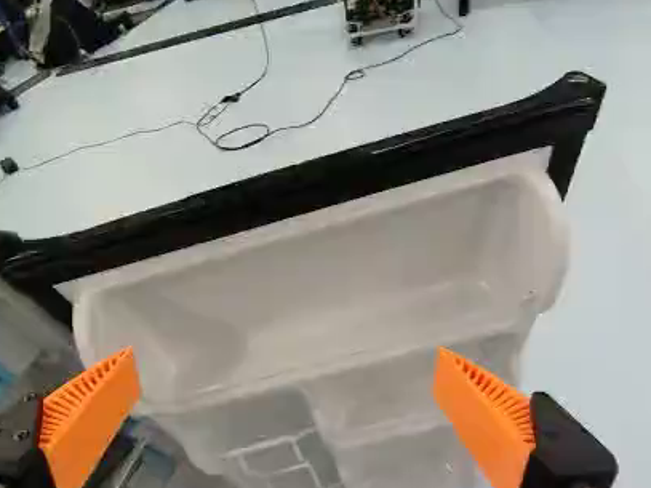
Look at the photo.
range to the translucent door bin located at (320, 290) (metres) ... 0.36
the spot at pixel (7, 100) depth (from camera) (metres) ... 3.48
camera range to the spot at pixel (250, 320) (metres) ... 0.36
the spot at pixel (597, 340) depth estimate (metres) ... 1.02
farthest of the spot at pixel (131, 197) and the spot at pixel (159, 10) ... spot at pixel (159, 10)
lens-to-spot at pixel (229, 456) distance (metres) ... 0.42
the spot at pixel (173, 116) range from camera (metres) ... 2.66
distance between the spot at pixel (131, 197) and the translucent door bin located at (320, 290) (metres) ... 1.92
